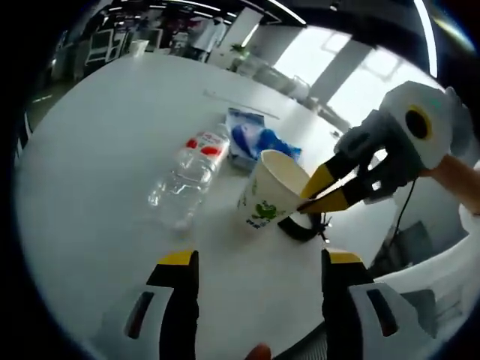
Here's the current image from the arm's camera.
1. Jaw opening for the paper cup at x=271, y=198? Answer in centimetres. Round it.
5 cm.
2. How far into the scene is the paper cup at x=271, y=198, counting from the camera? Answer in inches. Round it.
6 in.
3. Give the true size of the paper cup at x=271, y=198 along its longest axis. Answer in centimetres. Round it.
9 cm.
